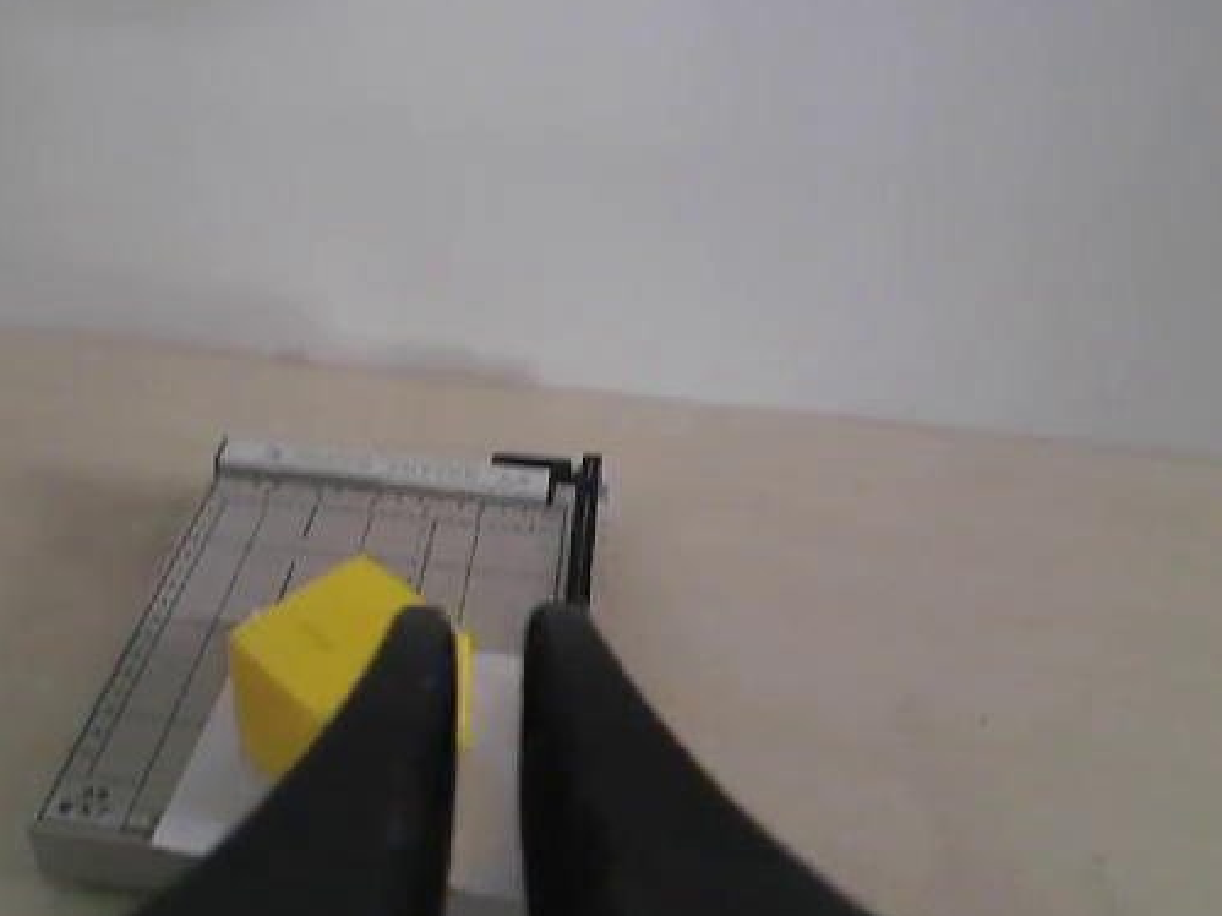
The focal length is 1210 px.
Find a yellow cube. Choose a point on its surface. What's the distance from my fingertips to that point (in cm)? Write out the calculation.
Where the fingertips would meet: at (493, 695), depth ≈ 12.1 cm
Yellow cube: at (299, 657), depth ≈ 41.3 cm
Forward = object depth - fingertip depth = 41.3 - 12.1 = 29.2 cm
Right of the fingertips ≈ -6.6 cm
Down from the fingertips ≈ 7.0 cm
Total distance = √(forward² + right² + down²) = √(29.2² + (-6.6)² + 7.0²) = 30.7 cm
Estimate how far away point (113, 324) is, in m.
0.76
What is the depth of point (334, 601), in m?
0.44
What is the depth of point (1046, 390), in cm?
67.9
